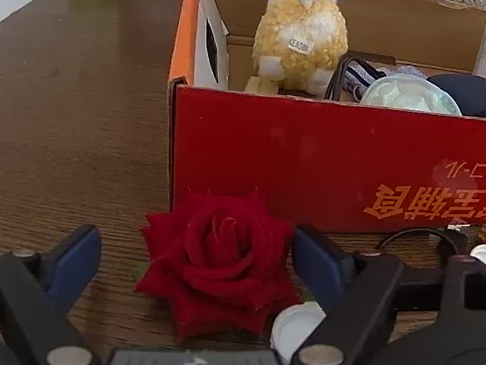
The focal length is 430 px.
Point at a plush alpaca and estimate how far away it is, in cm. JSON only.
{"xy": [301, 40], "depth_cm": 22.7}
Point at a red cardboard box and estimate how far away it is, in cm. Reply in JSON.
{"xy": [330, 165], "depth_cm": 16.3}
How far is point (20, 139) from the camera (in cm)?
23.8
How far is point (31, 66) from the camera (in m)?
0.323
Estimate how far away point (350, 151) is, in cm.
15.8
